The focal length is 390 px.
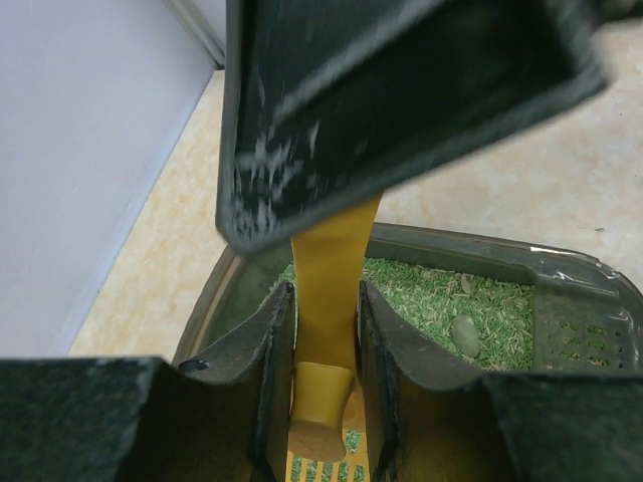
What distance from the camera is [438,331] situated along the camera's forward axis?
0.33 m

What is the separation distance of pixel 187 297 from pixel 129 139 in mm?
306

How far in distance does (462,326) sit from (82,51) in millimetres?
623

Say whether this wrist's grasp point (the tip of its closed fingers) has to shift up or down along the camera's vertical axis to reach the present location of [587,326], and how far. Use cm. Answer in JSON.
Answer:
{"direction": "down", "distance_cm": 3.7}

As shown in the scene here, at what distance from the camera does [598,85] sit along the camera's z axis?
0.05 m

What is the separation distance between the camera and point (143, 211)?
631mm

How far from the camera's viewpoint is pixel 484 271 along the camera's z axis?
33.2 cm

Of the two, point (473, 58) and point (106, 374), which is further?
point (473, 58)

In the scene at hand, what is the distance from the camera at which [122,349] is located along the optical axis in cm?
51.3

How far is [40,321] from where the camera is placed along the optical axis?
545 millimetres

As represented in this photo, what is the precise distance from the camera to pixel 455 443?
0.133ft

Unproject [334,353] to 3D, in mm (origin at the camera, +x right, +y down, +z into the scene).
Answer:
(2, 35, 122)

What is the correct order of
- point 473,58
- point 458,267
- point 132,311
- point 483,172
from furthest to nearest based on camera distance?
point 132,311, point 483,172, point 458,267, point 473,58

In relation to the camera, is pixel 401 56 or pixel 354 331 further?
pixel 354 331

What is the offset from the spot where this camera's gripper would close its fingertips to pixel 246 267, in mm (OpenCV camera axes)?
(-83, 7, 254)

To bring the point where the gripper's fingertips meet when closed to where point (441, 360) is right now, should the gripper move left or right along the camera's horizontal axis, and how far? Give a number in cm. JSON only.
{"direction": "right", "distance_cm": 2.1}

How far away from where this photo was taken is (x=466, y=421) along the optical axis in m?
0.04

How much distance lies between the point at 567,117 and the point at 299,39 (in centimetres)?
44.0

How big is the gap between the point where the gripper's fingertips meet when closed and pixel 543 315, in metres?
0.20

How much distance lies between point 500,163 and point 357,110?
1.293ft

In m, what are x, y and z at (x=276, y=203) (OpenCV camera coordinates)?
(-0.011, -0.008, 0.086)

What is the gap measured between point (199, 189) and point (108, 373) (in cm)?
59.8

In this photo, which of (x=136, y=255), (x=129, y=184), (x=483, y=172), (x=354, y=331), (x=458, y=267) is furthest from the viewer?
(x=129, y=184)

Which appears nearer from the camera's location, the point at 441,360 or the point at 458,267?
the point at 441,360

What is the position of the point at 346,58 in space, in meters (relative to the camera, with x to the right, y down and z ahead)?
(0.003, -0.032, 0.069)

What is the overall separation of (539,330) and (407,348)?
233mm

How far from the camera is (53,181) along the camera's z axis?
54.3 cm
